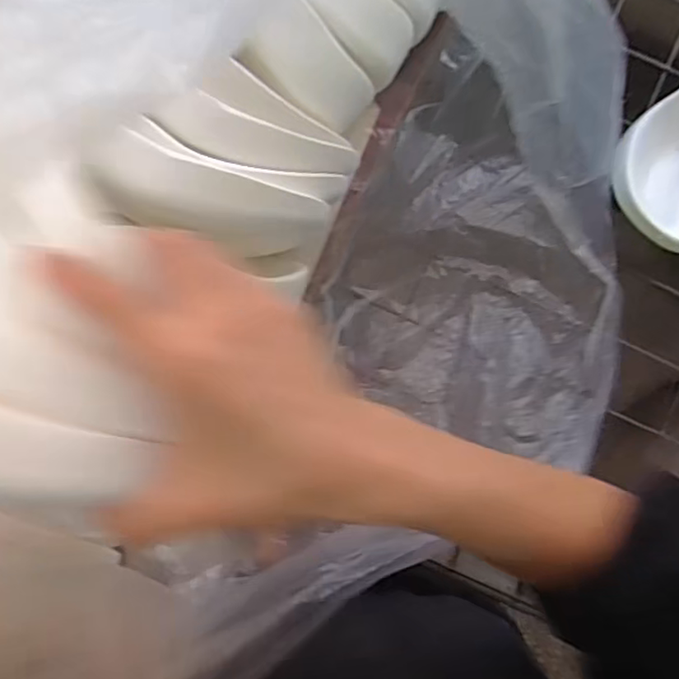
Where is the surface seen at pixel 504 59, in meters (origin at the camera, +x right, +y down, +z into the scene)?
(0.120, -0.205, 0.468)

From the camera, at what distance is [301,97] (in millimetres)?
465

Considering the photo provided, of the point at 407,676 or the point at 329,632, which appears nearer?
the point at 407,676

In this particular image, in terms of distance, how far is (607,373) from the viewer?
544 millimetres

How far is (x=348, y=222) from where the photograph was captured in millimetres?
545

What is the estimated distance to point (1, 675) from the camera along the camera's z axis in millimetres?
277

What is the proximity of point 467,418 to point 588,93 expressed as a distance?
0.268 meters

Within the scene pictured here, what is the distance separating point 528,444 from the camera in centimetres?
51.2

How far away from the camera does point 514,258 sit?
579mm

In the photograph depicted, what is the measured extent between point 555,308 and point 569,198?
101 mm

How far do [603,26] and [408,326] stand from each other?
26.3cm

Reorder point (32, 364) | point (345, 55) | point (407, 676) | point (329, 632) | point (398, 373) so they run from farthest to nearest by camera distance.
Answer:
point (398, 373) > point (345, 55) > point (329, 632) > point (407, 676) > point (32, 364)

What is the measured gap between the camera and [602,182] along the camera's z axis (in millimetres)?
568

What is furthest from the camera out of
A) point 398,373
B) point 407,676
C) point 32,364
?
point 398,373

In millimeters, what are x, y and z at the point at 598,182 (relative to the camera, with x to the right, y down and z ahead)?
(232, -140, 569)

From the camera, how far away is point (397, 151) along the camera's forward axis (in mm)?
541

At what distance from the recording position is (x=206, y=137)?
1.428 ft

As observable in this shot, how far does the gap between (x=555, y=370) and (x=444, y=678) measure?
33.9cm

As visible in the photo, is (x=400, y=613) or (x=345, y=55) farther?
(x=345, y=55)

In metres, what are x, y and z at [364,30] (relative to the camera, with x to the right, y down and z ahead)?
(0.017, -0.229, 0.466)

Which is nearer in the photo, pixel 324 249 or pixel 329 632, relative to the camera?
pixel 329 632

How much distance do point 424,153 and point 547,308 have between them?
184mm

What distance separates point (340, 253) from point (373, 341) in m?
0.086
